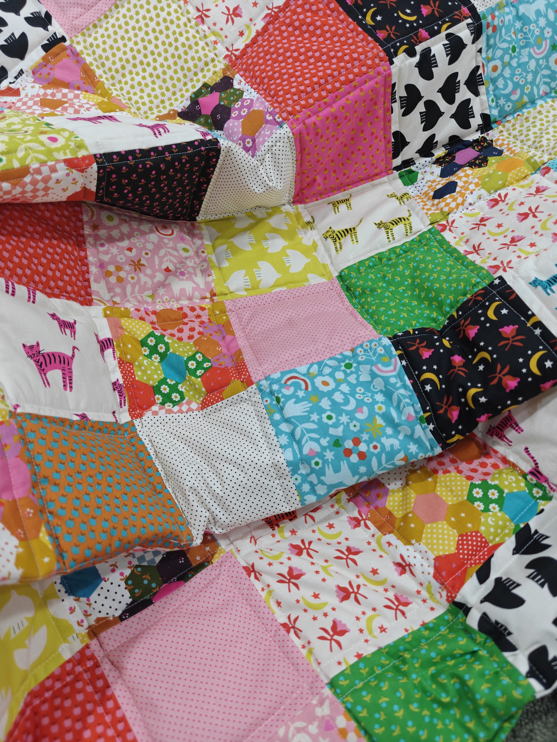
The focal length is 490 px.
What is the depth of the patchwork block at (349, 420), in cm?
44.7
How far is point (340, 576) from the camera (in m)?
0.399
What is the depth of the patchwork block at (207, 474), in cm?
46.3
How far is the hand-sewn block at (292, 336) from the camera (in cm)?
51.5
